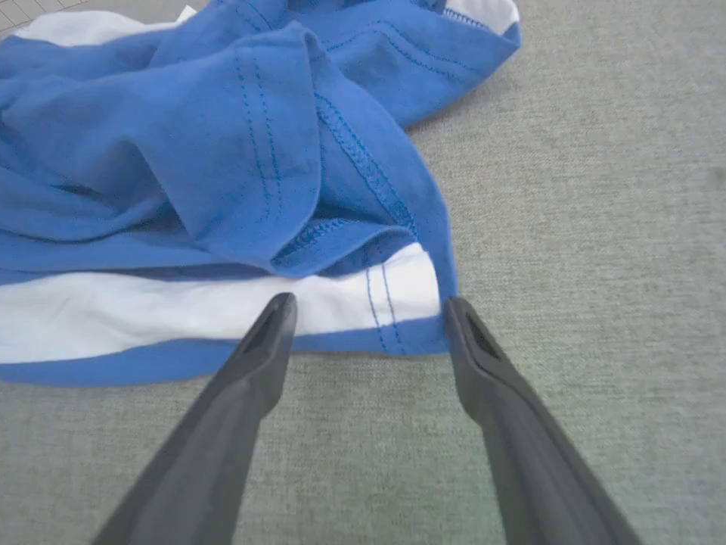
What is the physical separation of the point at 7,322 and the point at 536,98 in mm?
223

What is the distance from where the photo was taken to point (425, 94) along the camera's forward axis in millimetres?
139

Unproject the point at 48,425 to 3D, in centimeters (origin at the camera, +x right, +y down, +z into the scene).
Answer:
(-11.6, 5.6, 13.3)

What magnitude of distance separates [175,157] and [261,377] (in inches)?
2.75

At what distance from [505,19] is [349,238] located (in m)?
0.105

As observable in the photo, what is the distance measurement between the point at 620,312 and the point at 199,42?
0.168m

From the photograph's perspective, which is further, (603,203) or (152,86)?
(603,203)

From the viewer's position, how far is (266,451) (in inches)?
4.50

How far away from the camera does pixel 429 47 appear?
133mm

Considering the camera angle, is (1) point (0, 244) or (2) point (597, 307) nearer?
(2) point (597, 307)

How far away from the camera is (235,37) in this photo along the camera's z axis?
13.7 cm

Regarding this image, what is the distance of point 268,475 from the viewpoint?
11.2cm

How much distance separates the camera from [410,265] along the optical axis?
0.354 ft

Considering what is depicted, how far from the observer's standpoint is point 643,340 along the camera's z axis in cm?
10.5

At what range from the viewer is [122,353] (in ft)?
0.426

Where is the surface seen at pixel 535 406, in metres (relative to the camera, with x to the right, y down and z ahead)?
(0.032, 0.025, 0.070)

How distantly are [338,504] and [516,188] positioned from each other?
11.6cm

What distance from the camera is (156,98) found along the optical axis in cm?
10.1

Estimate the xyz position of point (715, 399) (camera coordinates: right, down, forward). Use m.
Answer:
(0.093, 0.033, 0.097)

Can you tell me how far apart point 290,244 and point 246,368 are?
0.160ft
